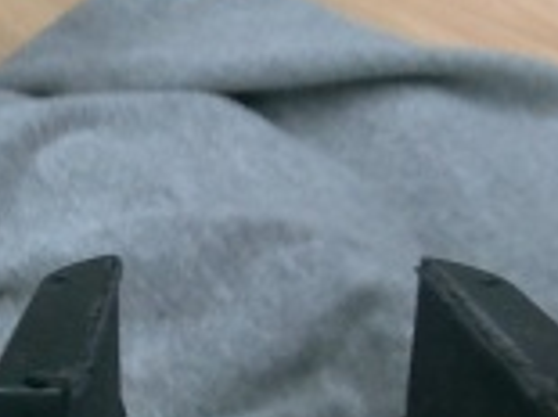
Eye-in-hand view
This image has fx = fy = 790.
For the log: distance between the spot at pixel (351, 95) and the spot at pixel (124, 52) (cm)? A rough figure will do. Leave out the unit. 7
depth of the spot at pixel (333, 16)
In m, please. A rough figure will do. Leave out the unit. 0.24
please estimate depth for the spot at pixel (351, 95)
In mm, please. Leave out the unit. 219
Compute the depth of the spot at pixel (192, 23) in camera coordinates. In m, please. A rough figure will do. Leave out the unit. 0.25
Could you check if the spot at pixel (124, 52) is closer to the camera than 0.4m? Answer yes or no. yes
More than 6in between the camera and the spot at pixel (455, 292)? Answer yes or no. no
